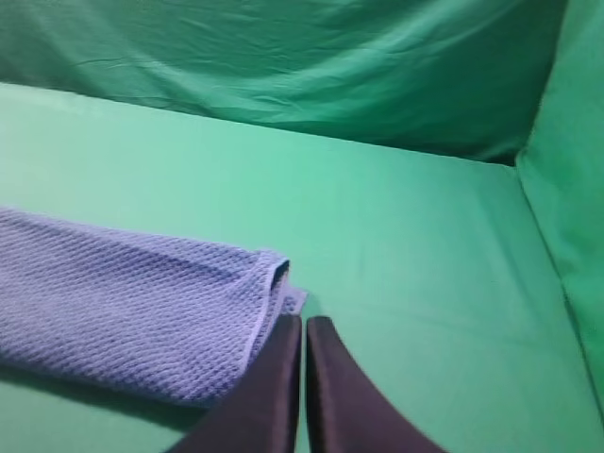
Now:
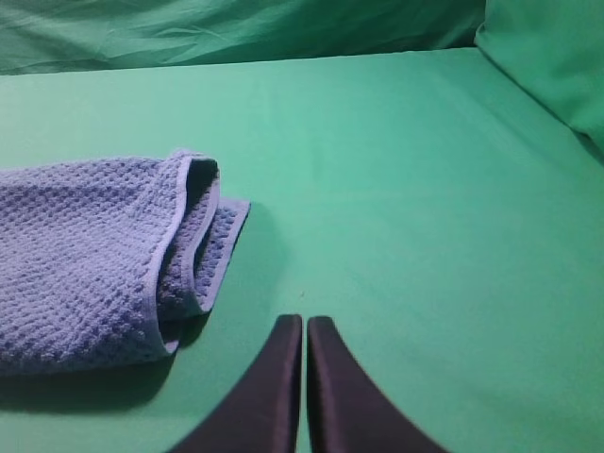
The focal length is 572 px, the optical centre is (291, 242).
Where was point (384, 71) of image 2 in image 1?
[429, 183]
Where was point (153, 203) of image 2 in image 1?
[245, 294]
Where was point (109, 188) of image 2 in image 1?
[215, 268]
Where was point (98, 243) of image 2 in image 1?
[206, 314]
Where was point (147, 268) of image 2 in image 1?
[242, 355]
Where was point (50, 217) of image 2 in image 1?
[174, 280]
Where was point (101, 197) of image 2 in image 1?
[209, 273]
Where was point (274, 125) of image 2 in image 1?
[335, 221]
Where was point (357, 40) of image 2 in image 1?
[415, 136]
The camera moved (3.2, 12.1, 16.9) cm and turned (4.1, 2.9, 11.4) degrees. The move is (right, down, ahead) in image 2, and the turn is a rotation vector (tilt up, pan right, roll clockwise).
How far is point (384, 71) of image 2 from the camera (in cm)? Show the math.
In image 1: (429, 183)
Lens distortion: small
With the camera's turn undone = (429, 183) rotated by (-4.1, -2.9, -11.4) degrees = (388, 201)
Disparity in y = 201 − 71 = 130 px
Pixels from centre = 201 − 242 = -41 px
Depth = (focal length × move down − pixels from centre × move ahead) / disparity = (572 × 12.1 − (-41) × 16.9) / 130 = (6921.2 − (-692.9)) / 130 = 7614.1 / 130 = 58.6 cm
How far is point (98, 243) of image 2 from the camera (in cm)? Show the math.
In image 1: (206, 314)
Lens distortion: small
With the camera's turn undone = (206, 314) rotated by (-4.1, -2.9, -11.4) degrees = (195, 375)
Disparity in y = 375 − 243 = 132 px
Pixels from centre = 375 − 242 = 133 px
Depth = (focal length × move down − pixels from centre × move ahead) / disparity = (572 × 12.1 − 133 × 16.9) / 132 = (6921.2 − 2247.7) / 132 = 4673.5 / 132 = 35.4 cm
